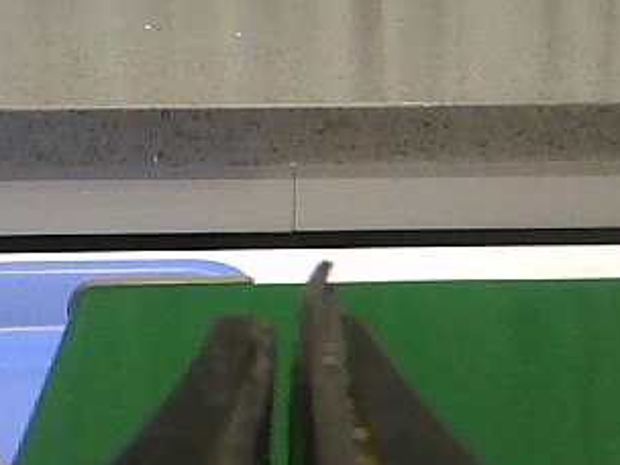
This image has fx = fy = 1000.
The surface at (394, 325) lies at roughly 413 millimetres from the camera.
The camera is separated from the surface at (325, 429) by 88 millimetres.
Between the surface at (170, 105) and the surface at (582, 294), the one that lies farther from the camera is the surface at (170, 105).
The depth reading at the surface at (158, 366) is 388 millimetres.
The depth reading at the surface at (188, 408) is 91 millimetres.
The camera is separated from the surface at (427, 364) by 388 millimetres.
